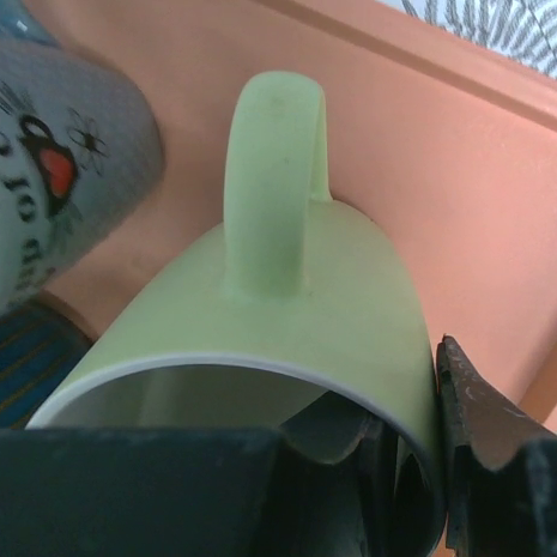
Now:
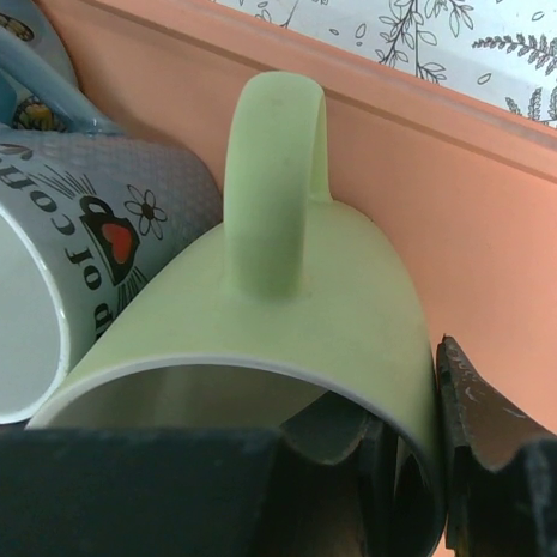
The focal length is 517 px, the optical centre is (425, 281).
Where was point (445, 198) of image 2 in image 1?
[339, 101]
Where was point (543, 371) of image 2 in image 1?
[443, 286]
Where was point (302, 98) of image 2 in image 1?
moved
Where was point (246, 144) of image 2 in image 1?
moved
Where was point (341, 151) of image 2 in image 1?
[226, 47]
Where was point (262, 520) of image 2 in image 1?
on the gripper
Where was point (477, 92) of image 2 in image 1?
out of view
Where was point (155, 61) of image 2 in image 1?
out of view
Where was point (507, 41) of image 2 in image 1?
out of view
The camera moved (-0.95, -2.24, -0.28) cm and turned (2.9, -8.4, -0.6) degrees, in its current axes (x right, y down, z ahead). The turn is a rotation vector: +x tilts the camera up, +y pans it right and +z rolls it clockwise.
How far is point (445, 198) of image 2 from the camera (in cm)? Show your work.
In image 1: (339, 101)
Lens distortion: small
Corrected for the turn = (339, 101) rotated by (-2.9, 8.4, 0.6) degrees = (418, 132)
Shift in y = 132 - 198 = -66 px
Pixels from centre = 132 - 281 = -149 px
Depth = (focal length * move down - pixels from centre * move ahead) / shift = (517 * (-2.24) - (-149) * (-0.28)) / (-66) = (-1158.08 - 41.72) / (-66) = -1199.8 / (-66) = 18.2 cm
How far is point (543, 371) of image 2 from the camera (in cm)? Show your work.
In image 1: (443, 286)
Lens distortion: small
Corrected for the turn = (443, 286) rotated by (-2.9, 8.4, 0.6) degrees = (520, 313)
Shift in y = 313 - 371 = -58 px
Pixels from centre = 313 - 281 = 32 px
Depth = (focal length * move down - pixels from centre * move ahead) / shift = (517 * (-2.24) - 32 * (-0.28)) / (-58) = (-1158.08 - (-8.96)) / (-58) = -1149.12 / (-58) = 19.8 cm
